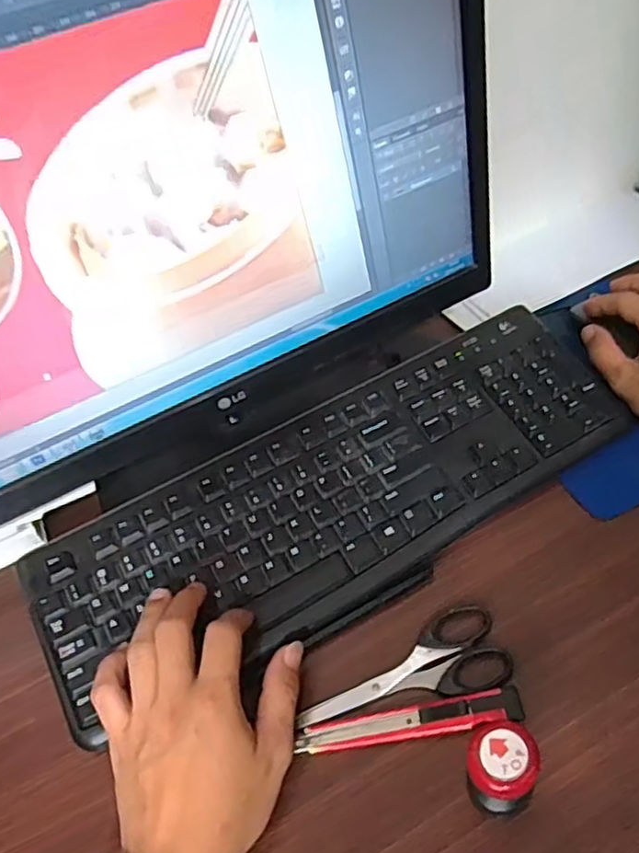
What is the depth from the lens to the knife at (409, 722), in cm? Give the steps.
Opposite edges: (295, 745), (521, 702)
Physical size parallel to the image plane ≈ 13.8 cm
Size in the image = √((521 - 295)² + (745 - 702)²) = 230 px
Focal length ≈ 640 px
Distance = focal length · physical size / size in the image = 640 · 13.8 / 230 = 38.4 cm
